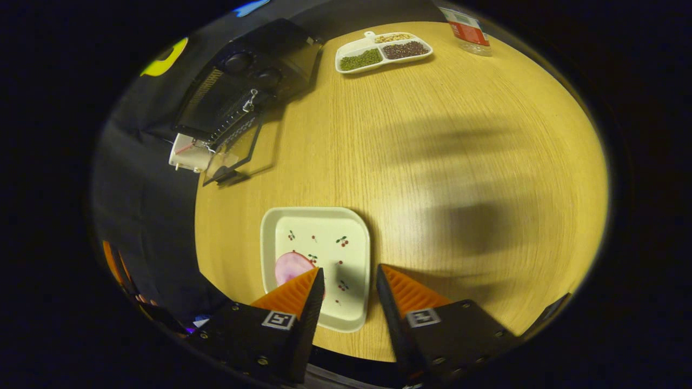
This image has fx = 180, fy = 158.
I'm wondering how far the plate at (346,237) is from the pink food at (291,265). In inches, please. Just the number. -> 3.4
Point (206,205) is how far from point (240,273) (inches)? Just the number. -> 13.0
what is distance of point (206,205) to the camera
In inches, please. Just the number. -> 16.6
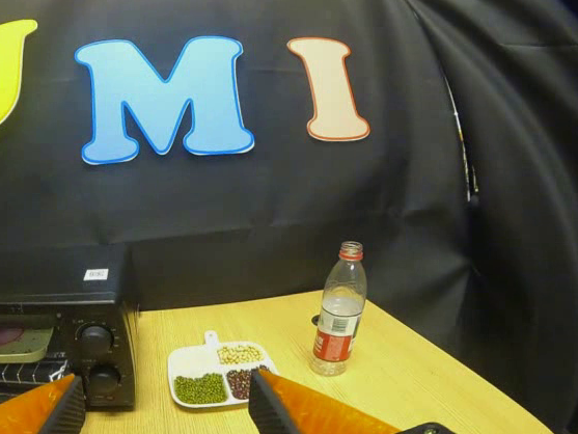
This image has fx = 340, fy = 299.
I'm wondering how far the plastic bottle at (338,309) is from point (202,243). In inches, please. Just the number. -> 12.2
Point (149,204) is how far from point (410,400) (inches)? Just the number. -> 22.7
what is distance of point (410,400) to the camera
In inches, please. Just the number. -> 15.4
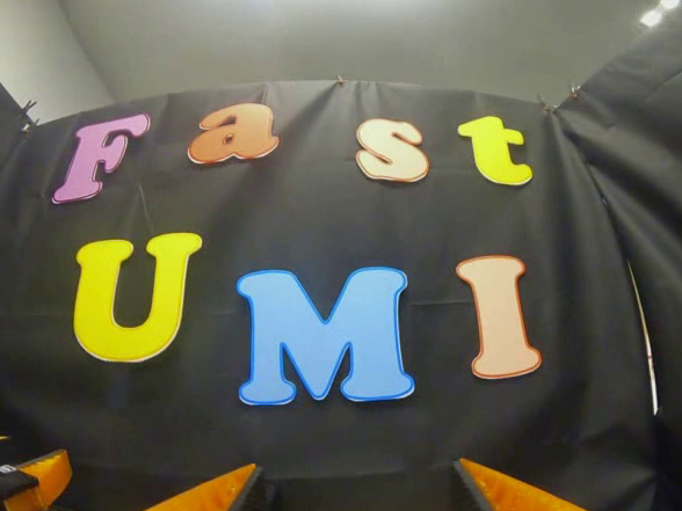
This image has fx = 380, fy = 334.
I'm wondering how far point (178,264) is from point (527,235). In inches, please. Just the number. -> 31.8
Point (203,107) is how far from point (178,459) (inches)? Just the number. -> 40.7
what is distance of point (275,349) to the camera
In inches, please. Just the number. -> 26.1
